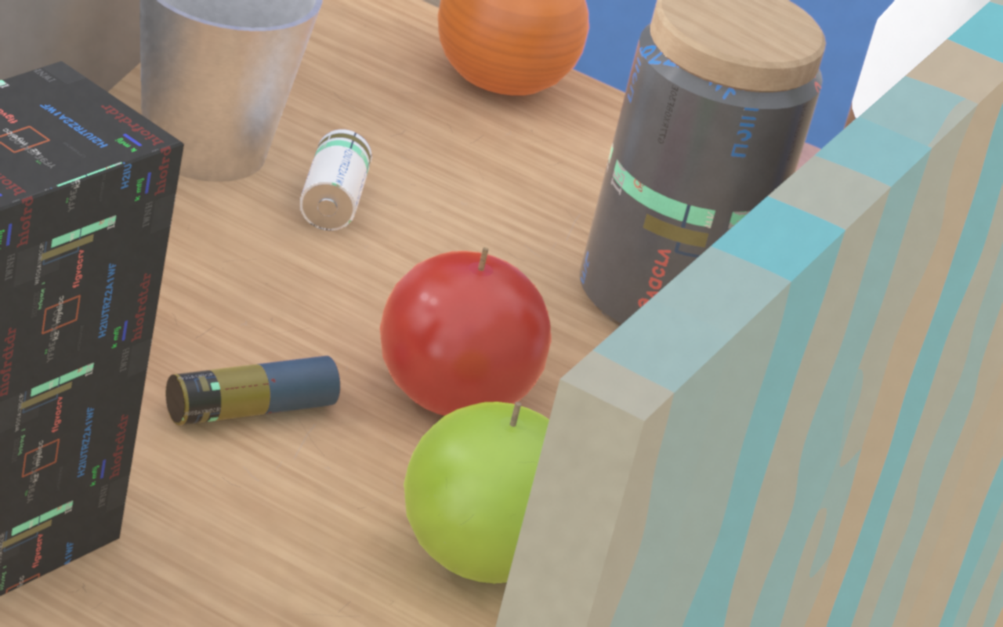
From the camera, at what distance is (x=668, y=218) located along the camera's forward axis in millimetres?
1262

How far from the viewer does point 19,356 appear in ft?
3.287

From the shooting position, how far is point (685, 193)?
4.111 ft

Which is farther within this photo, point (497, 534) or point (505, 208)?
point (505, 208)

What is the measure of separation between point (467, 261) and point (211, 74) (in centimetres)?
17.3

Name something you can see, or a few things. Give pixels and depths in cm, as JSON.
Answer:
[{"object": "jar", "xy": [699, 139], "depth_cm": 123.8}]

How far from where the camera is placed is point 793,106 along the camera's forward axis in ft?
4.060

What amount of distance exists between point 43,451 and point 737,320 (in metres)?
0.472

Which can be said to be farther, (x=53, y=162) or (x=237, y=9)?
(x=237, y=9)

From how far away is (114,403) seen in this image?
1.060 m

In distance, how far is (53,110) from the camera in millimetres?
1012

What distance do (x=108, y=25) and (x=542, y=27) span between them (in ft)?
0.705

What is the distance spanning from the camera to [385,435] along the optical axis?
1200 millimetres

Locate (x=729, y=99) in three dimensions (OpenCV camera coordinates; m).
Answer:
(0.097, -0.091, 1.227)

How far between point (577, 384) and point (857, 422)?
19.7cm

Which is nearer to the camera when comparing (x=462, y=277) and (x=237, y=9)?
(x=462, y=277)

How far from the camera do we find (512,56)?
4.667 ft

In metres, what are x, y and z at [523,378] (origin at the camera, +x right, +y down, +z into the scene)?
(0.009, 0.027, 1.195)
